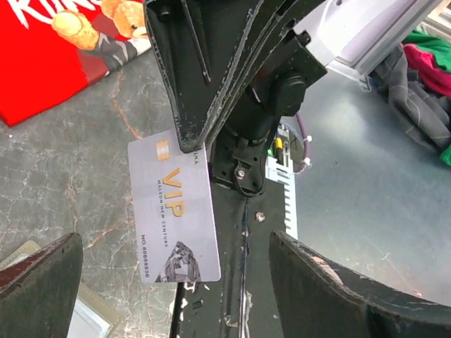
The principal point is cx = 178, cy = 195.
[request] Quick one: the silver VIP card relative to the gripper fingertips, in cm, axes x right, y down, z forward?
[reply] [-0.1, -0.5, 5.0]
